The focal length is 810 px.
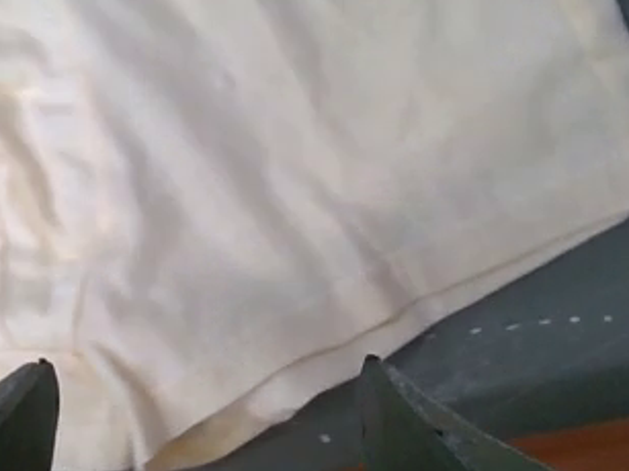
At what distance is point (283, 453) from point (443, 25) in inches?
5.55

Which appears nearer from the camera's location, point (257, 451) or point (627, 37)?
point (627, 37)

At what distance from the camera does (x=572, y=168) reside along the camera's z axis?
0.767ft

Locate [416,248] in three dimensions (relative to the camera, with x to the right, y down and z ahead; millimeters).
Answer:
(30, 4, 243)

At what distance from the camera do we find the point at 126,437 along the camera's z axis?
266 mm

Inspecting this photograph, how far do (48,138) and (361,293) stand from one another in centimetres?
11.1

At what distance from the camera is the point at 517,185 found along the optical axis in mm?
237

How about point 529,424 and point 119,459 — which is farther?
point 119,459

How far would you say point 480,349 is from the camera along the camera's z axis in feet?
0.807

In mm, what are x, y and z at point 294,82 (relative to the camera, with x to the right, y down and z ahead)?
(-7, -45, 240)

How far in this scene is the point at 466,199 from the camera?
0.239 metres

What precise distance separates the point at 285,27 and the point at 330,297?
0.082 m

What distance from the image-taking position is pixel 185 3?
0.786 feet

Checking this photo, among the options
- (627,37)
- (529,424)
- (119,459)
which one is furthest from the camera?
(119,459)

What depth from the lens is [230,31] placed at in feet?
0.786

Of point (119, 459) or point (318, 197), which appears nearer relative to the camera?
point (318, 197)

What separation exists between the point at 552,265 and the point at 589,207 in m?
0.019

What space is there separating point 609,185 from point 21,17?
0.182 meters

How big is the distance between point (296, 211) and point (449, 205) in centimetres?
4.5

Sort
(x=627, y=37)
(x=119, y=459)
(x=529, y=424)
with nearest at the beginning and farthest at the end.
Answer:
1. (x=627, y=37)
2. (x=529, y=424)
3. (x=119, y=459)

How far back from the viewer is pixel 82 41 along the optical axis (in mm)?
246

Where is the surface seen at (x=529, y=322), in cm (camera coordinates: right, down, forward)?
(6.3, 2.6, 24.3)

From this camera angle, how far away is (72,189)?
25.4 cm
